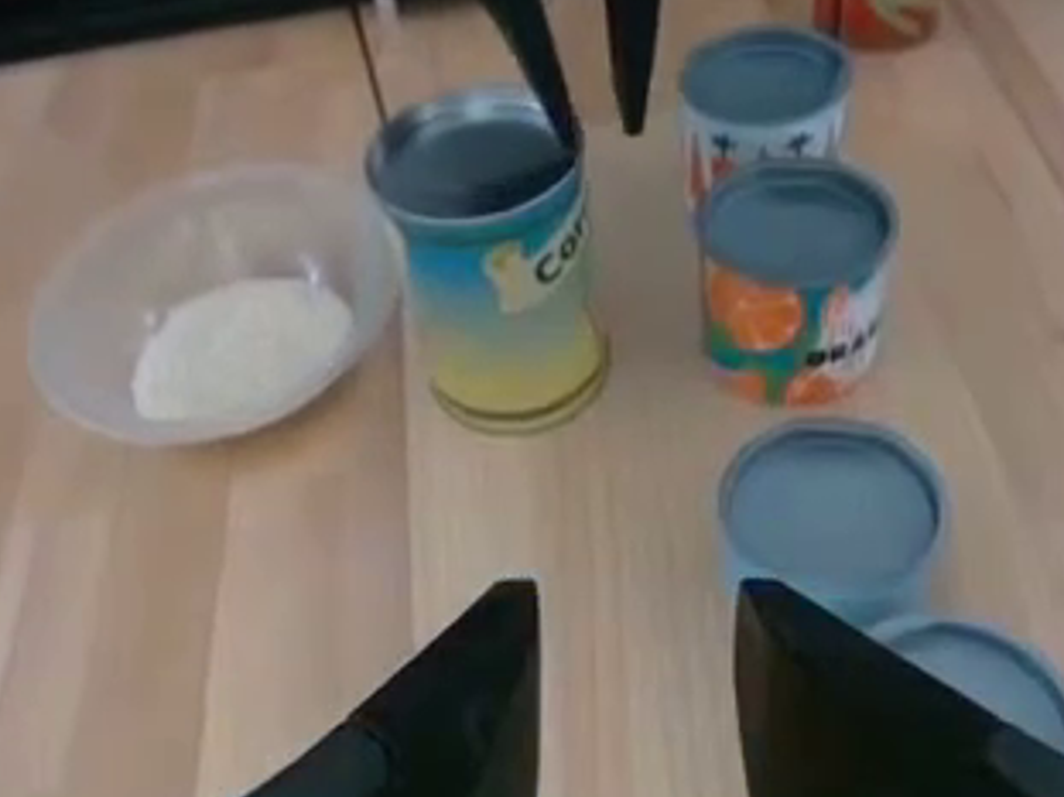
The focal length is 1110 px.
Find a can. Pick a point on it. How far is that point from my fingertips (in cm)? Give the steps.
Where the fingertips would meet: at (632, 622), depth ≈ 11.0 cm
Can: at (470, 162), depth ≈ 33.8 cm
Ahead = object depth − fingertip depth = 33.8 − 11.0 = 22.8 cm
Right of the fingertips ≈ -2.8 cm
Down from the fingertips ≈ -10.0 cm
Straight-line distance = √(ahead² + right² + down²) = √(22.8² + (-2.8)² + (-10.0)²) = 25.1 cm
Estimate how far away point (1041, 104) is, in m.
0.542
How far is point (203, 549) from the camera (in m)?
0.437
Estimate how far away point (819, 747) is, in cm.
8.1
